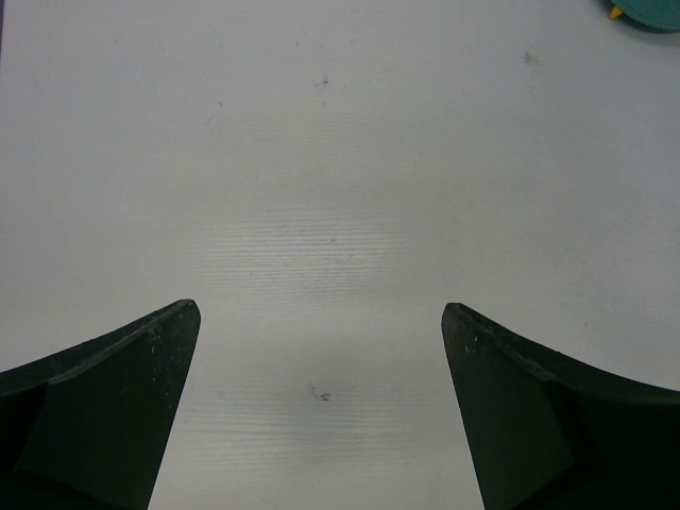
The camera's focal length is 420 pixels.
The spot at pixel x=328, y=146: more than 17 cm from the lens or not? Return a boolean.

true

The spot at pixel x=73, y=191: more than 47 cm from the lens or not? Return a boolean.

false

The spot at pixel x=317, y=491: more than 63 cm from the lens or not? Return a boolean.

false

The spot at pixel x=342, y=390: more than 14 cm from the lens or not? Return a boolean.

true

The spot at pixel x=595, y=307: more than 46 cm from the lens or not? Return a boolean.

false

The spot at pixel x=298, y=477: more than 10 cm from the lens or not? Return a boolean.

true

